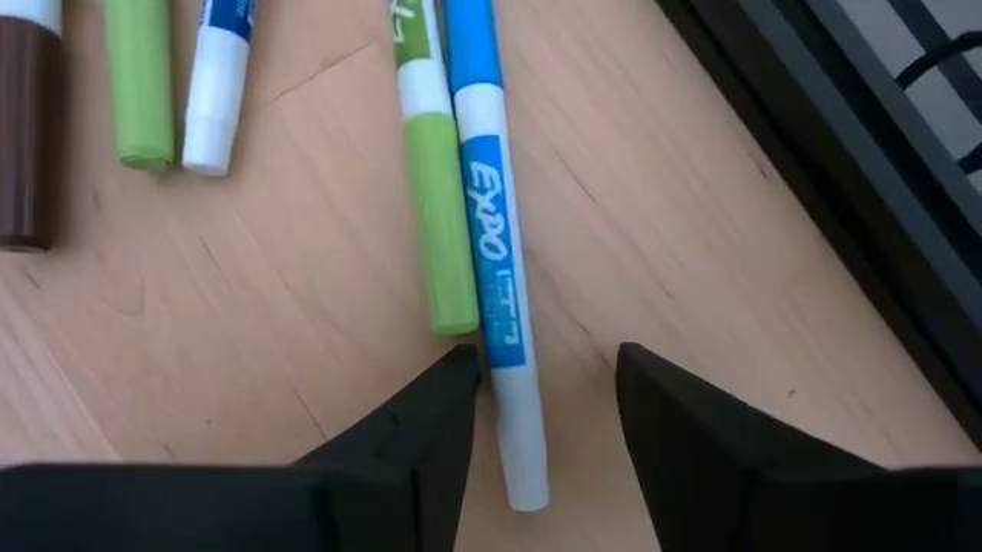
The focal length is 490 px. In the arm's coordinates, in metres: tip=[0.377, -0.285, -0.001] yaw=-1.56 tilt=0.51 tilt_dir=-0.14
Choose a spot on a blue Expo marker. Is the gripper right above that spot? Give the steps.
Blue Expo marker: at (494, 230)
Going straight down, the gripper lands at: (541, 362)
Offset right in the image ≈ -0.012 m
Offset up in the image ≈ 0.026 m
Image right, in the arm's axes = (cos(yaw), sin(yaw)) = (cos(-1.56), sin(-1.56)) = (0.011, -1.000)
Image up, in the arm's axes = (-sin(yaw), cos(yaw)) = (1.000, 0.011)
Move = offset right × image right + offset up × image up = -0.012 × (0.011, -1.000) + 0.026 × (1.000, 0.011) = (0.026, 0.012) m
Goal = tip + move = (0.377, -0.285) + (0.026, 0.012) = (0.403, -0.273) m
Distance to move = √(0.026² + 0.012²) = 0.029 m
Lined up (within 0.02 m)? 0.029 ≥ 0.02, so no
